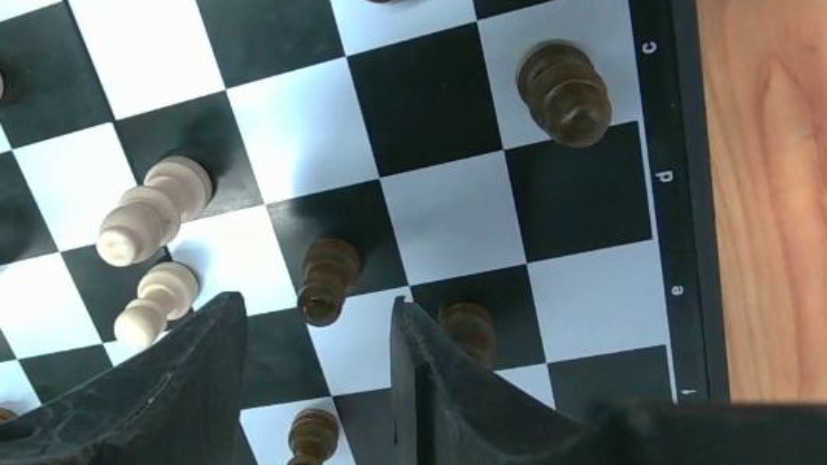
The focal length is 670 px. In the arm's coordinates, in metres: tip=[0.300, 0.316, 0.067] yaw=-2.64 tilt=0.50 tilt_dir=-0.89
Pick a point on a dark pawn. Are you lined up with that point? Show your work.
Dark pawn: at (313, 431)
Spot straight below the gripper: (322, 286)
Offset right in the picture ≈ -0.007 m
Offset up in the picture ≈ -0.057 m
Picture right, in the arm's axes = (cos(yaw), sin(yaw)) = (cos(-2.64), sin(-2.64)) = (-0.877, -0.481)
Picture up, in the arm's axes = (-sin(yaw), cos(yaw)) = (0.481, -0.877)
Move = offset right × picture right + offset up × picture up = -0.007 × (-0.877, -0.481) + (-0.057) × (0.481, -0.877) = (-0.021, 0.053) m
Goal = tip + move = (0.300, 0.316) + (-0.021, 0.053) = (0.279, 0.369) m
Distance to move = √((-0.021)² + 0.053²) = 0.057 m
Lined up (within 0.02 m)? 0.057 ≥ 0.02, so no
